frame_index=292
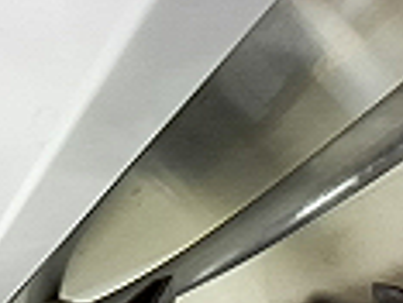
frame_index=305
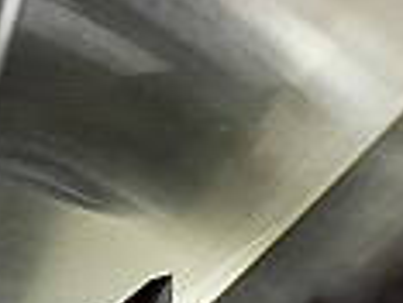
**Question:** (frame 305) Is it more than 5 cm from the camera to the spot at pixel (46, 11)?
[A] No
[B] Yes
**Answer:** B

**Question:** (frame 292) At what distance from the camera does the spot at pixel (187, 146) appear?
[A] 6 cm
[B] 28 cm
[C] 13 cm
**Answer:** C

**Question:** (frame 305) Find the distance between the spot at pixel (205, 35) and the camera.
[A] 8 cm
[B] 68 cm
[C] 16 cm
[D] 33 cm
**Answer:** C

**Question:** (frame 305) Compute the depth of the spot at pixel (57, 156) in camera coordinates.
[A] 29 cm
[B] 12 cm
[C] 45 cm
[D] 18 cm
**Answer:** D

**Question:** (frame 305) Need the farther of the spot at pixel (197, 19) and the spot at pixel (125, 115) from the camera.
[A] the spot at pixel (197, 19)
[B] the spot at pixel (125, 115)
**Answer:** B

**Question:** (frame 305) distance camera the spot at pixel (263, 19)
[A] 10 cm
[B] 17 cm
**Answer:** B

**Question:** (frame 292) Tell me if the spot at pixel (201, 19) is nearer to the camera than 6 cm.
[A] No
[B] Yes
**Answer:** A

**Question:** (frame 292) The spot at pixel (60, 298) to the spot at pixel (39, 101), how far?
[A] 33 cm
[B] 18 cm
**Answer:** B

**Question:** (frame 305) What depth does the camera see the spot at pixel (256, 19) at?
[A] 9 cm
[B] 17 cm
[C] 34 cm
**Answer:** B

